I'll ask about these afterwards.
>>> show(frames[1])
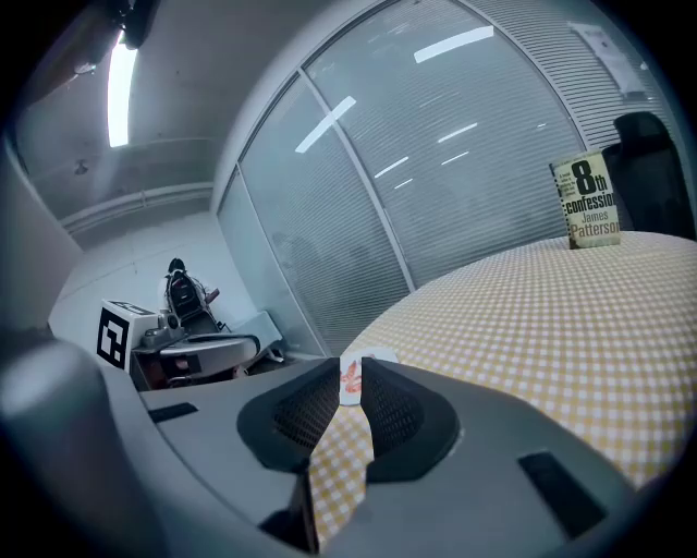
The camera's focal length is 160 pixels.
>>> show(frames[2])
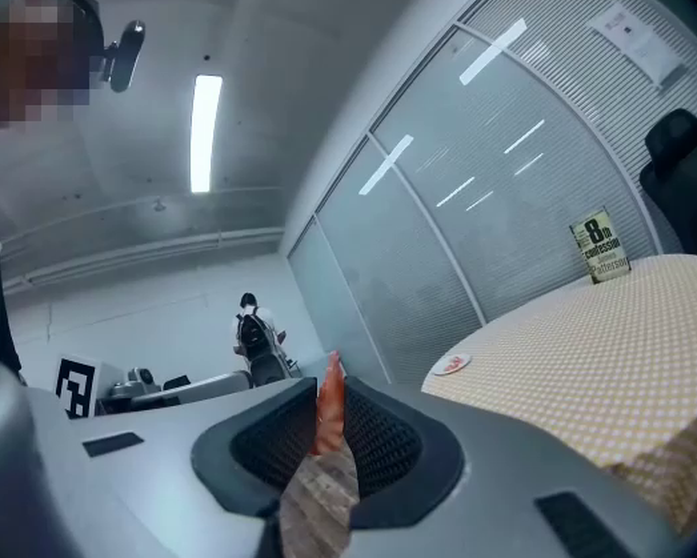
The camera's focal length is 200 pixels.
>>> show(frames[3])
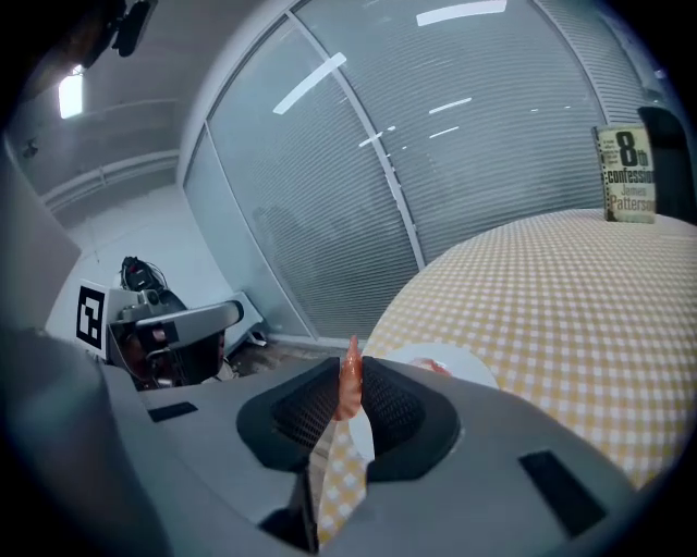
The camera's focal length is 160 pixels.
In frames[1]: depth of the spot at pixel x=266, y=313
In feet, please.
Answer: 6.5 feet.
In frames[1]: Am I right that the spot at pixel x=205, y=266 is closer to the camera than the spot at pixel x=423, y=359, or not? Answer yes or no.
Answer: No.
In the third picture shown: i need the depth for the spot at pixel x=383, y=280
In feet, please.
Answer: 2.9 feet.
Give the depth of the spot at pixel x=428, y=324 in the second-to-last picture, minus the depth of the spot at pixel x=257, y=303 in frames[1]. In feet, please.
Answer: -1.9 feet.
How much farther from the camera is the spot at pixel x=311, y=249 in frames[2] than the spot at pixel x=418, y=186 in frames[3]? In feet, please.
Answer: 6.2 feet.
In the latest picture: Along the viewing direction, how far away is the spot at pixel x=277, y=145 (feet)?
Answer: 2.4 feet.
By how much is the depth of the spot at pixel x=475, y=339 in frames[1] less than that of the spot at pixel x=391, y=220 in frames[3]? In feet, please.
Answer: 1.6 feet.
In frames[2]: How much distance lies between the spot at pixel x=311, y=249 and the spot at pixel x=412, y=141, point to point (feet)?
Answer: 5.4 feet.
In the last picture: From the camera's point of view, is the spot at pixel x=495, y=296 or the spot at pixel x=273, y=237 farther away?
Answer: The spot at pixel x=273, y=237.
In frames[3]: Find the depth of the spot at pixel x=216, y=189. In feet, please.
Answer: 3.6 feet.
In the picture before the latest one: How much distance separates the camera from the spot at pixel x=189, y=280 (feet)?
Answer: 7.7 feet.
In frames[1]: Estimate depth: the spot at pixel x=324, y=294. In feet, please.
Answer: 4.2 feet.
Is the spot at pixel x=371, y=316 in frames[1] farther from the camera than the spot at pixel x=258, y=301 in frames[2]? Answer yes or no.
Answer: No.
